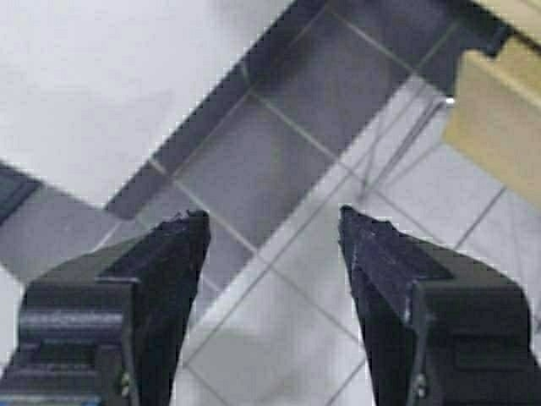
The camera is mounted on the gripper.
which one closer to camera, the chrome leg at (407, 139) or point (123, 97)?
Point (123, 97).
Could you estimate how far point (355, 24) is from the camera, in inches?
Approx. 52 inches.
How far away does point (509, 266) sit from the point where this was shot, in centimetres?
Approx. 120 centimetres.
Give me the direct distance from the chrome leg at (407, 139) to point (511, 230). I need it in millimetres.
Approx. 307 millimetres.
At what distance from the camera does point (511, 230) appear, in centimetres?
Approx. 122 centimetres.
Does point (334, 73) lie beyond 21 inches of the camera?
Yes.
